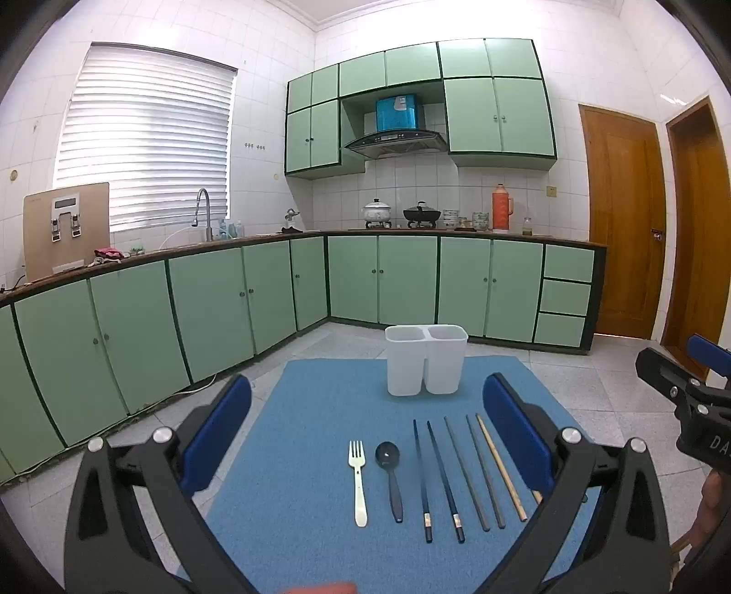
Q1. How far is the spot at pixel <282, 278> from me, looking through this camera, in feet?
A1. 6.3 feet

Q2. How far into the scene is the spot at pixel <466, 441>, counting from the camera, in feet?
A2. 1.3 feet

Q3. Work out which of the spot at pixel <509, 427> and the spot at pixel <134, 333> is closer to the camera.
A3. the spot at pixel <509, 427>

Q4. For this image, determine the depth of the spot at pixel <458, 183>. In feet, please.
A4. 7.4 feet

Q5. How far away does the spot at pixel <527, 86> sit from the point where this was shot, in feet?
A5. 4.4 feet

